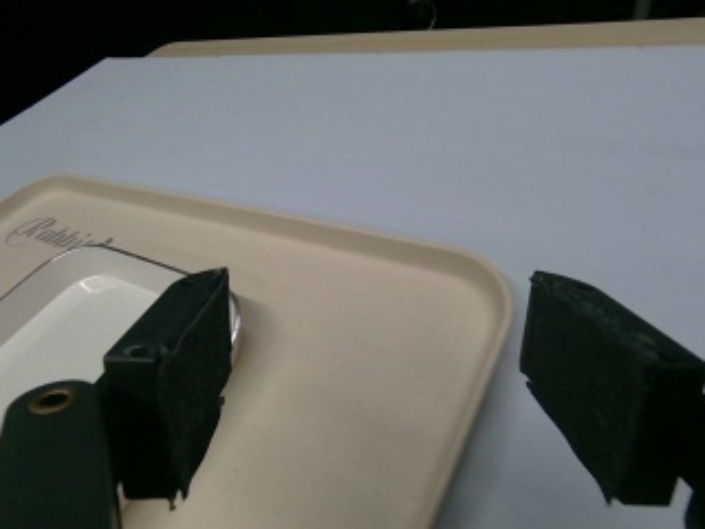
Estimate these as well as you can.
Estimate how far from the lens pixel x=179, y=217 is. Answer in centimeters. A rough figure will do.
Answer: 30
Quick one: how much further out is pixel x=324, y=265 than pixel x=265, y=448, in centimeters? A rough figure will do.
Answer: 6
Camera-to-pixel x=503, y=494 range, in centimeters? A rough figure will do.
Answer: 15
depth from camera for pixel x=261, y=131
Answer in centimeters. A rough figure will do.
Answer: 36
I need to know which is nearer the camera, pixel x=221, y=188 or pixel x=688, y=230.
Answer: pixel x=688, y=230
Pixel x=179, y=217 and pixel x=688, y=230: distance, in centimeters? A rough figure will do.
Answer: 27
